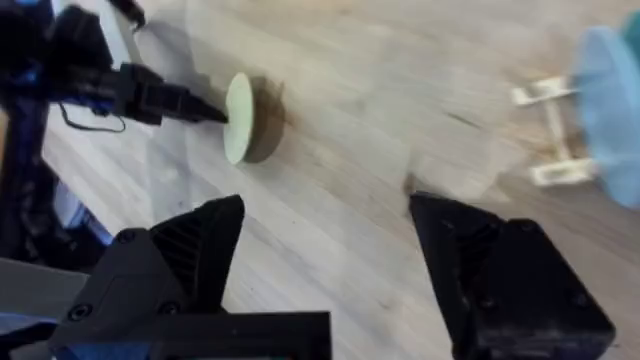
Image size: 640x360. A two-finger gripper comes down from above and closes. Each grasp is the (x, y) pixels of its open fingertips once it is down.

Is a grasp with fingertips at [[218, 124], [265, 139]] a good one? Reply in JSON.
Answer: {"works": true}

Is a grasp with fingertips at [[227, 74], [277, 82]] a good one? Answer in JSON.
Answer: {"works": false, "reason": "slips"}

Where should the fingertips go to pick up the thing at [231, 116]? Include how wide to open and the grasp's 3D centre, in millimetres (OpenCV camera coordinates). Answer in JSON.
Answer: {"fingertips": [[219, 125], [268, 112]], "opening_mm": 90, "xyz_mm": [-108, -74, 486]}

